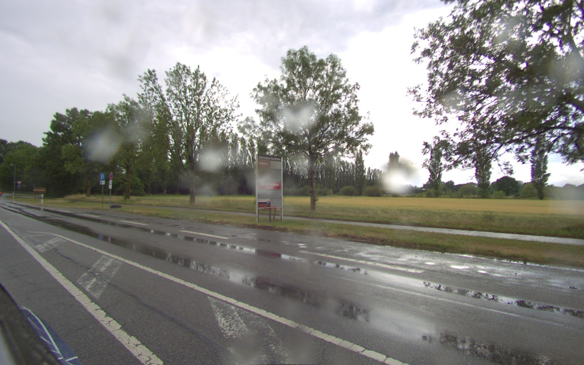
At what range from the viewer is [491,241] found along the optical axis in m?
9.92

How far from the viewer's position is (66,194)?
57.7m

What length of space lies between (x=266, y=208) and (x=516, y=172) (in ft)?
40.1

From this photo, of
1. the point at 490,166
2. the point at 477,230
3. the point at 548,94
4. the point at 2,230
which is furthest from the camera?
the point at 490,166

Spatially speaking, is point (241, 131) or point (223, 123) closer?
point (241, 131)

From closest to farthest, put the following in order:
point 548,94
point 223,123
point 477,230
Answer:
point 548,94, point 477,230, point 223,123

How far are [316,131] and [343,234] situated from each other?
36.1ft

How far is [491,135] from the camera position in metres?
14.1

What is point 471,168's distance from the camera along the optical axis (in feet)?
53.7

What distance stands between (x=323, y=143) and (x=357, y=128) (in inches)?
128

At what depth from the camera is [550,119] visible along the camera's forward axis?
1232 cm

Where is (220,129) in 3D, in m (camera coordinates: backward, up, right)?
(-30.76, 5.15, -6.79)

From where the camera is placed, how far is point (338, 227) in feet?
44.7

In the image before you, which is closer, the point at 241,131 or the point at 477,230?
the point at 477,230

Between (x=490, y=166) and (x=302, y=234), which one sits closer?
(x=302, y=234)

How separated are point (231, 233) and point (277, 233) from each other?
5.89 ft

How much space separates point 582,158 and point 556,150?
156cm

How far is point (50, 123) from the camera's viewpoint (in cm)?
4545

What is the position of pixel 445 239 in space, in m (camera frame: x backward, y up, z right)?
(-10.53, -1.95, 5.48)

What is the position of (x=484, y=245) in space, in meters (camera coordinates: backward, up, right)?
(-9.33, -1.92, 6.05)

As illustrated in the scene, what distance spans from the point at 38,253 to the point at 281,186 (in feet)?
34.3

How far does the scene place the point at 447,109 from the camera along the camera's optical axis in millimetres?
14162

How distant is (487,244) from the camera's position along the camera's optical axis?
9599 millimetres
